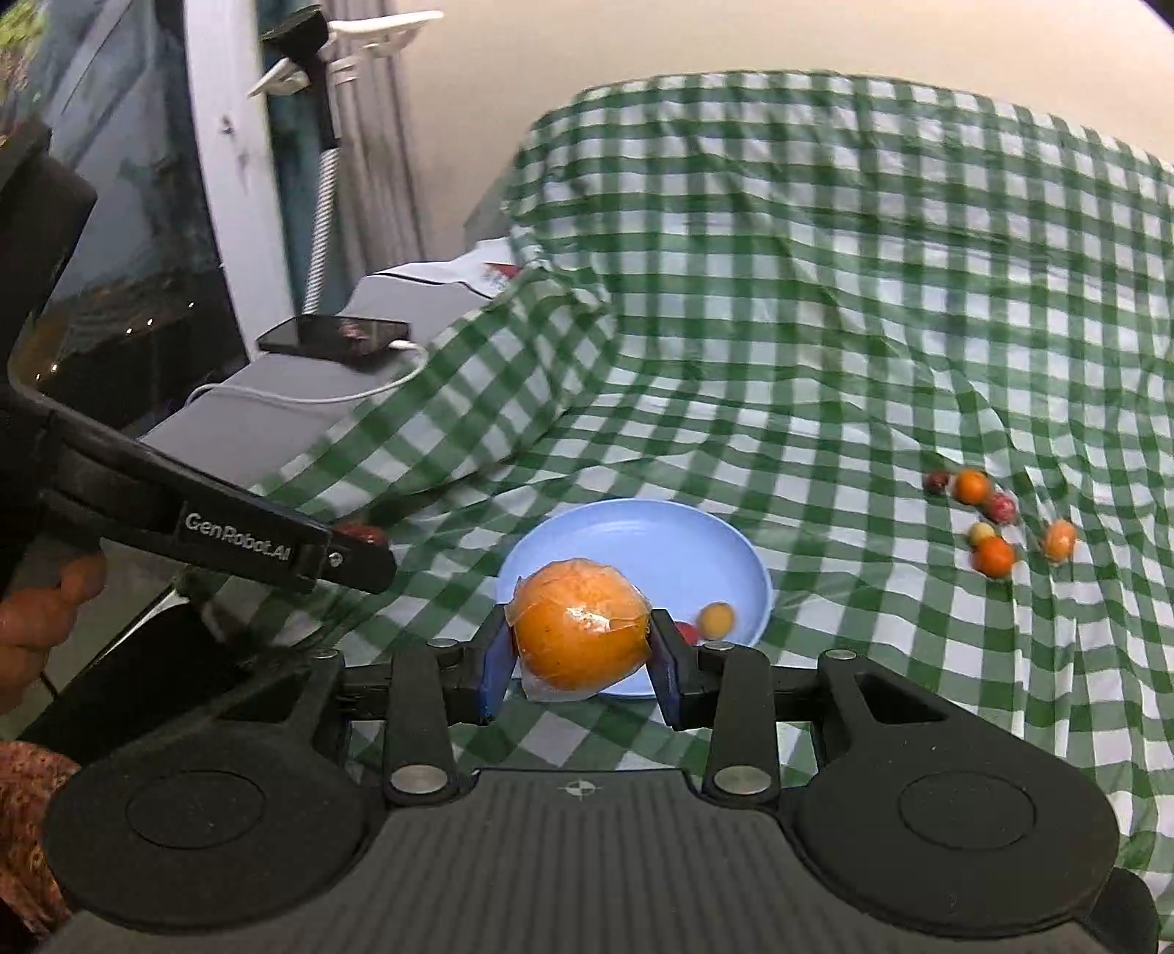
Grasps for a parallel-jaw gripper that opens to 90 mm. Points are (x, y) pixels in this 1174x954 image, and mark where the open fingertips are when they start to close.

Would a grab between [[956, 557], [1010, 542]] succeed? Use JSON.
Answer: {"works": true}

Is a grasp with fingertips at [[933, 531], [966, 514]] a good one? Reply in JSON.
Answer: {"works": false, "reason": "misses"}

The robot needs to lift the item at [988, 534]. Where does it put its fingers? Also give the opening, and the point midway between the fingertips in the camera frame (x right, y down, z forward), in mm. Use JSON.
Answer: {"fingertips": [[956, 545], [996, 528]], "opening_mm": 62, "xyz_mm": [360, 42, 405]}

